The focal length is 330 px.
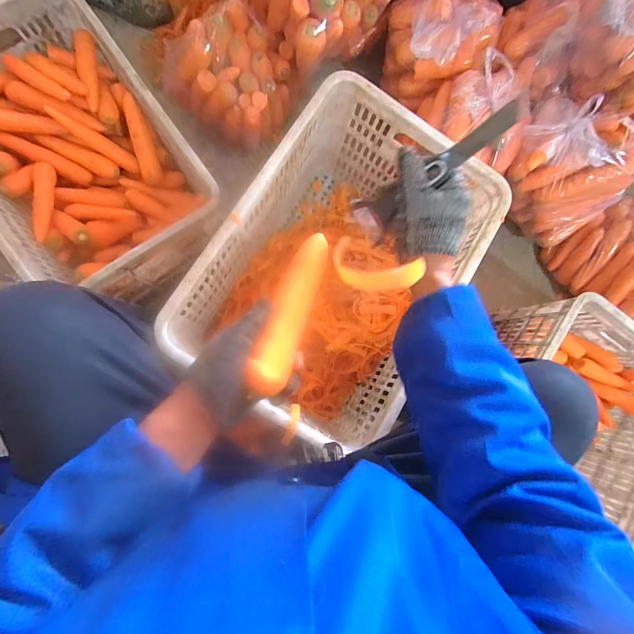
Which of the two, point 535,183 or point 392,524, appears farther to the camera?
point 535,183

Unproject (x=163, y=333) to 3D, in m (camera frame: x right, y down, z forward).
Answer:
(-0.242, 0.025, 0.514)

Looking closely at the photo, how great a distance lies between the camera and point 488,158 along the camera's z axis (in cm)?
72.4

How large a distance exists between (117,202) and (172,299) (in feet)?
1.240

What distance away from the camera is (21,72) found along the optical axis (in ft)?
2.115

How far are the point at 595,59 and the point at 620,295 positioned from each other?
21.76 inches

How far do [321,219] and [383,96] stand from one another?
335mm

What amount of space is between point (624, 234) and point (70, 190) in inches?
52.32

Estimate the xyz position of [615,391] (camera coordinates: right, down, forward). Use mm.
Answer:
(696, 173, 761)

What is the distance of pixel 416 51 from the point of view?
2.446 ft

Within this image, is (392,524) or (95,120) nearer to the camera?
(392,524)

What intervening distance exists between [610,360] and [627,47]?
64.4cm

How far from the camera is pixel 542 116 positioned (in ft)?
2.449

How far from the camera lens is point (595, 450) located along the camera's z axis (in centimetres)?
80.3

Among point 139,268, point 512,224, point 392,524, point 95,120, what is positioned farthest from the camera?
point 512,224

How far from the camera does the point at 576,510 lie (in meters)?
0.256

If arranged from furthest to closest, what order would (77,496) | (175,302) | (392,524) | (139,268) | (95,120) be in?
1. (95,120)
2. (139,268)
3. (175,302)
4. (77,496)
5. (392,524)

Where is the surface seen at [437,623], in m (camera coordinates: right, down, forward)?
(0.064, 0.161, 0.172)

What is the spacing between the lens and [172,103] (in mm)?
872

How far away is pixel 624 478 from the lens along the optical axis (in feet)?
2.310

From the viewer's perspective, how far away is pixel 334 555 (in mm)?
194

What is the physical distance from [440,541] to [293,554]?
109 millimetres

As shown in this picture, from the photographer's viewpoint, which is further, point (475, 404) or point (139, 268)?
point (139, 268)
